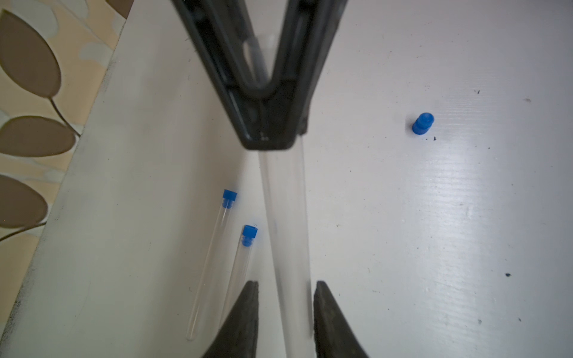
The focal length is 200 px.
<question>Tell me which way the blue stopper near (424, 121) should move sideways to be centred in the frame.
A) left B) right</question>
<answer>A)</answer>
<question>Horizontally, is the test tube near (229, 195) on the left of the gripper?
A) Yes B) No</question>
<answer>A)</answer>
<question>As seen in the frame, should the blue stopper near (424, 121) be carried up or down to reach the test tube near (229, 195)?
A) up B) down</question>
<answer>B)</answer>
